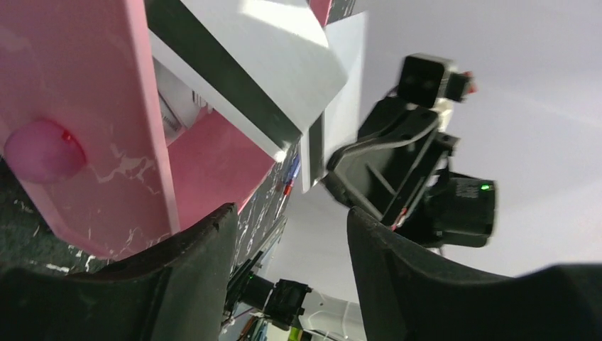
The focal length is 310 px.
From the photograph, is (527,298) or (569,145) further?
(569,145)

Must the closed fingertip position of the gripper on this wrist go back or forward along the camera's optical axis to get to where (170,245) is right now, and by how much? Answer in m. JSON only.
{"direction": "back", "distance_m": 0.058}

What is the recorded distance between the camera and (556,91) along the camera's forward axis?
25.52 inches

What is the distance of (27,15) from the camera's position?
6.9 centimetres

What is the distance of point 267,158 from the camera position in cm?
21.2

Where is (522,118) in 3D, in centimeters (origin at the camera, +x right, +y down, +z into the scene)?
(50.7, -12.4, 67.9)

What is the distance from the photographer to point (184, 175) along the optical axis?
19.0cm

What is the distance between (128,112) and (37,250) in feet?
0.38

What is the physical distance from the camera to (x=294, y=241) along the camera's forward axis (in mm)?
928

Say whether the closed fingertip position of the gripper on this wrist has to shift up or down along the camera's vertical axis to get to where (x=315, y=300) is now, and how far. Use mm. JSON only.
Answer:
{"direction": "down", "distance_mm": 228}

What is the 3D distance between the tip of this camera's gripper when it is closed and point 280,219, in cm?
69.8

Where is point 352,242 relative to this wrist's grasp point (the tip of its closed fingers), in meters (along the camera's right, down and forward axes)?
(0.028, 0.013, -0.014)

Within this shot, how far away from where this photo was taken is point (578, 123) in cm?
64.6

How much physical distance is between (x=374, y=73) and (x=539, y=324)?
2.524 feet

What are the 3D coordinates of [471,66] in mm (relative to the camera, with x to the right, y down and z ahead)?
(397, -241, 685)

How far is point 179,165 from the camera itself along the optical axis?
0.641 ft

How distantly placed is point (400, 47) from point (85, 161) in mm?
752

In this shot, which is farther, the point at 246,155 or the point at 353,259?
the point at 246,155

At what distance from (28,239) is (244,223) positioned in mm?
363

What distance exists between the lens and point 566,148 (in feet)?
2.18

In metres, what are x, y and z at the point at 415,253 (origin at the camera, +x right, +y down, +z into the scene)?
(0.034, 0.023, 0.086)

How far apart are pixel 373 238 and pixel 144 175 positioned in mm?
74

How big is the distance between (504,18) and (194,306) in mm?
823

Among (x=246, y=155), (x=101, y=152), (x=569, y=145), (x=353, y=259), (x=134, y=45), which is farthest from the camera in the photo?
(x=569, y=145)

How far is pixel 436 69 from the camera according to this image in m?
0.27

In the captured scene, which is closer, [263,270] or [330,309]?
[330,309]

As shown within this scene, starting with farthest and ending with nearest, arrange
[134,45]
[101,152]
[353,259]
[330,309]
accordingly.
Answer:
[330,309], [353,259], [101,152], [134,45]
